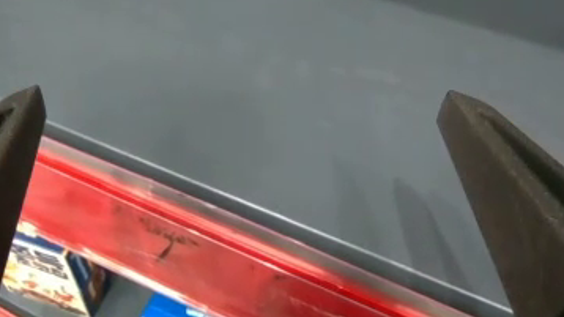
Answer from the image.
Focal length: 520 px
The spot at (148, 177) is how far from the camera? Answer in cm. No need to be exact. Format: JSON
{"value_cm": 18}
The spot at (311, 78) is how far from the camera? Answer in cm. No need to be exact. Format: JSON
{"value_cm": 22}
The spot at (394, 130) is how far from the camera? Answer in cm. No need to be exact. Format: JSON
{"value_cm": 21}
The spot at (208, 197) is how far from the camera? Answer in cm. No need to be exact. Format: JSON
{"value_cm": 18}
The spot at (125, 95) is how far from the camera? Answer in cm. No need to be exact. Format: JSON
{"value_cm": 20}
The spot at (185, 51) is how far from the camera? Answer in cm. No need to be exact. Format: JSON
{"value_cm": 22}
